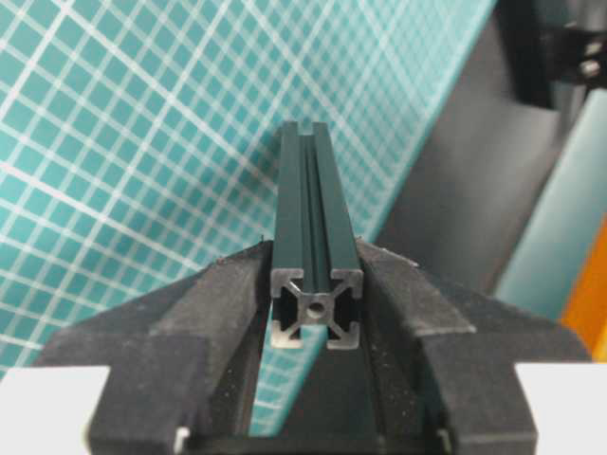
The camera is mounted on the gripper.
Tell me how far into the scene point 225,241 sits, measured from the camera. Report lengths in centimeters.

Roughly 25.3 centimeters.

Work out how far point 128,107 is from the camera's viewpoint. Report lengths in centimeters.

Roughly 19.3 centimeters.

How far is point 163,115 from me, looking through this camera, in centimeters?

Roughly 20.5 centimeters.

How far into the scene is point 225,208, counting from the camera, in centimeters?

Roughly 24.5 centimeters.

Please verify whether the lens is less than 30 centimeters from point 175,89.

Yes.

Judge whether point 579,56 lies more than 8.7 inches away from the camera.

Yes.

